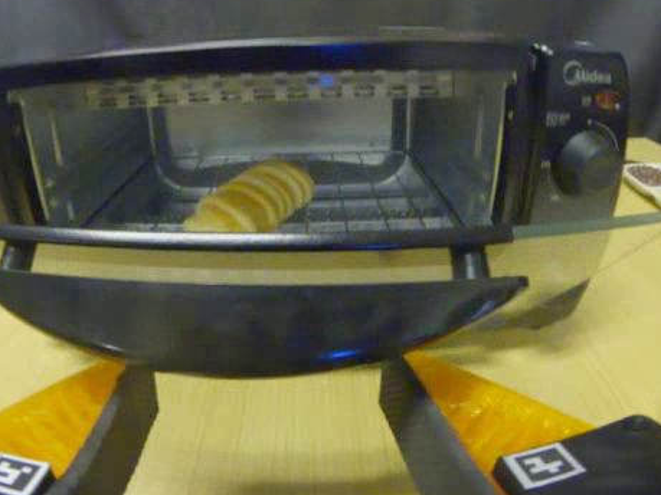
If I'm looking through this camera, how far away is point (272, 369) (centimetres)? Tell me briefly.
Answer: Approximately 8.5 cm.
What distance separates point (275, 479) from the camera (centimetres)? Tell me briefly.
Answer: Close to 20.3 cm.
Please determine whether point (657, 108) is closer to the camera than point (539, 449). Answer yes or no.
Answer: no
